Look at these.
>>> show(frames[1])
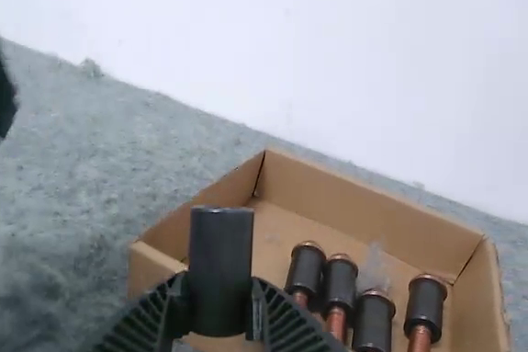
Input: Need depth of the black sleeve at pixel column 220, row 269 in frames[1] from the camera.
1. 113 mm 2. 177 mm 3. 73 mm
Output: 1.
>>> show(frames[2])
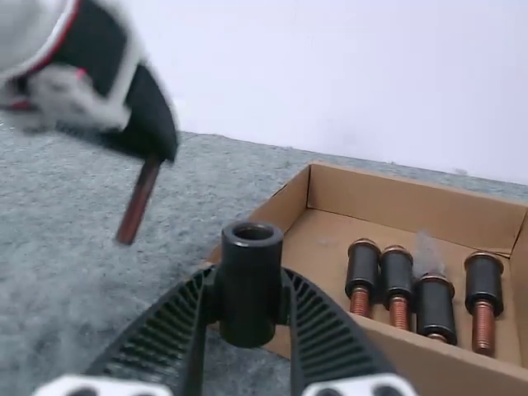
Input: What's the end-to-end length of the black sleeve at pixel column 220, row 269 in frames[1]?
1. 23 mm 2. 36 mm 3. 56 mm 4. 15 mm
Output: 2.
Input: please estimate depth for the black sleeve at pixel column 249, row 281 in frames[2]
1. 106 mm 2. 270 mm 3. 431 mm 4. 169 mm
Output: 1.
